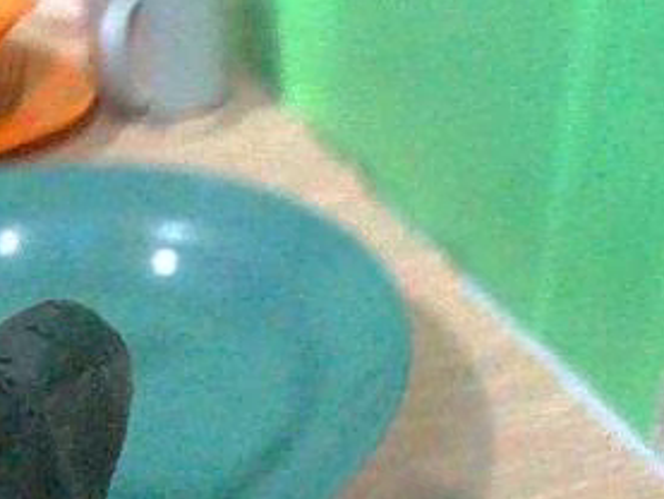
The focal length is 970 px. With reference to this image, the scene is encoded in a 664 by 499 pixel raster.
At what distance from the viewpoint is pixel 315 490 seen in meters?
0.236

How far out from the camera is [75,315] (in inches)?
3.82

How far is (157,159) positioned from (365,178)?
97 mm

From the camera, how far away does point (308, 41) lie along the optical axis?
0.479 meters

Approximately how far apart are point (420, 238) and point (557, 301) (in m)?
0.076

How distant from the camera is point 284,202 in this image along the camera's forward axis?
34.9 centimetres

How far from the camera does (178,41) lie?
0.483 m

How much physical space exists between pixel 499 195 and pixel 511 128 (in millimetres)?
26

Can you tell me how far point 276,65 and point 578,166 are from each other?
0.864 ft

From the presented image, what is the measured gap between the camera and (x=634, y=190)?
0.269 metres

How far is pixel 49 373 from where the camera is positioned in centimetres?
8.5

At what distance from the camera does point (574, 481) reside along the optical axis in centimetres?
26.4

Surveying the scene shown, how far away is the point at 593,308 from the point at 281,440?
10.5cm

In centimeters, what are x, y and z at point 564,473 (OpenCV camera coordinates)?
(6.5, 6.3, 26.7)

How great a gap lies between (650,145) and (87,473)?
0.208m

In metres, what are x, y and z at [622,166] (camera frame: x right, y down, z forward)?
(0.083, -0.023, 0.273)

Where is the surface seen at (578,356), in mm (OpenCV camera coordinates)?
(80, 35, 309)

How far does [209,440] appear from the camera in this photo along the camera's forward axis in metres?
0.273
